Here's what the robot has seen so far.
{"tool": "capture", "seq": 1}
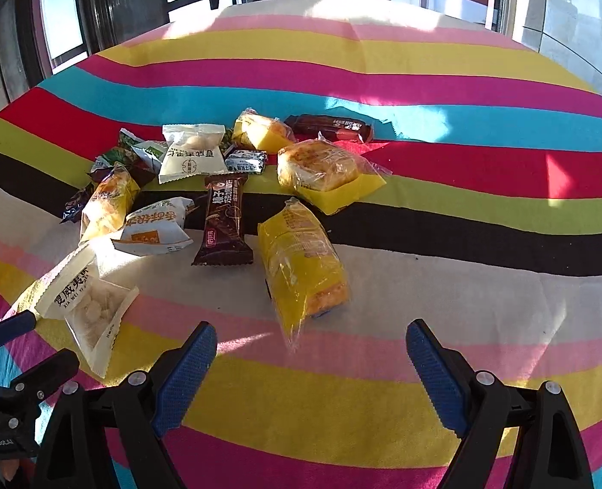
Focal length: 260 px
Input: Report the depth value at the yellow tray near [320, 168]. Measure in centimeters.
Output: 16.8
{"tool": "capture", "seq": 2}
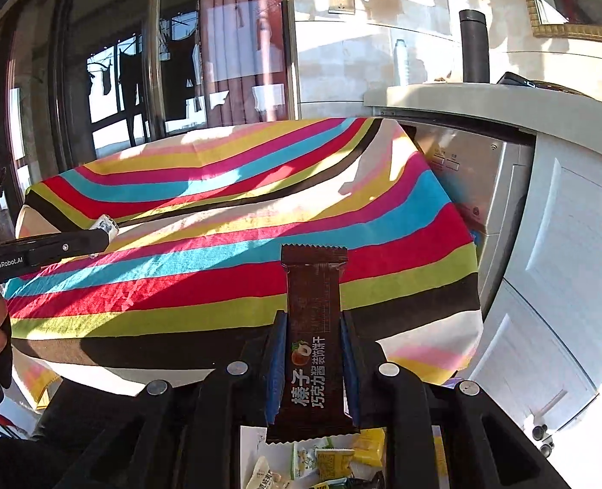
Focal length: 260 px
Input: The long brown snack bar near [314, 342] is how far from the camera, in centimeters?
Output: 9.9
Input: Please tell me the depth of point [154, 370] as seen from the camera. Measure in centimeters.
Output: 22.7
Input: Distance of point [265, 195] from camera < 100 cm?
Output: yep
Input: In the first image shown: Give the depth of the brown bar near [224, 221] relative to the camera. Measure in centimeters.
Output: 16.7
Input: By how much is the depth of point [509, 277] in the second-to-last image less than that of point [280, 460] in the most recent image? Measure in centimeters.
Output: 14.0
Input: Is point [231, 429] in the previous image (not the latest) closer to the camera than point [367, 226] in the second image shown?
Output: yep
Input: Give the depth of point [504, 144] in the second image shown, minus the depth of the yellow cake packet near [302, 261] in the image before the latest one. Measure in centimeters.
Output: 12.4
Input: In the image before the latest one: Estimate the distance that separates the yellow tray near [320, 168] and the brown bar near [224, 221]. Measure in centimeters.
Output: 7.2
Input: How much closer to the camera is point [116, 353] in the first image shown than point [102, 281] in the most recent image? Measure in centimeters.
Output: 19.1
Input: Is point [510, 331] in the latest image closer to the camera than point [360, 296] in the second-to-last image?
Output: nope
